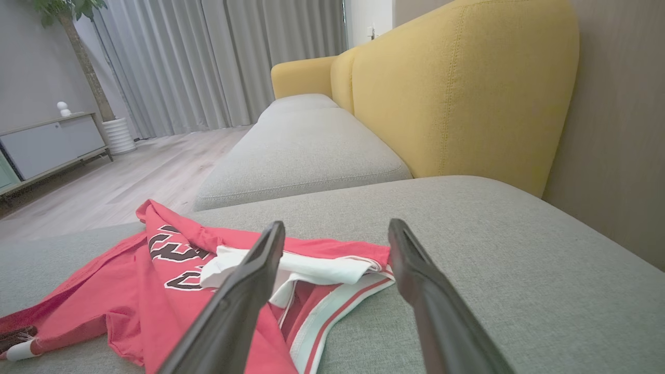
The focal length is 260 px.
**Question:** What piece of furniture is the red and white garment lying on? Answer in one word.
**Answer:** Sofa

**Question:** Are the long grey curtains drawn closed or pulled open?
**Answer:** Drawn closed

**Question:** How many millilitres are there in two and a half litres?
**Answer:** There are 2,500 millilitres in two and a half litres.

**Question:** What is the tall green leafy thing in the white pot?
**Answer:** A potted plant

**Question:** How far would I have to move to get from point (168, 189) to the yellow backrest at (457, 93) in a straight line, in cm? Leave out the unit.
**Answer:** 174.6

**Question:** How much farther into the scene does point (146, 144) lie than the yellow backrest at (457, 93), in cm? Leave out the unit.
**Answer:** 268.0

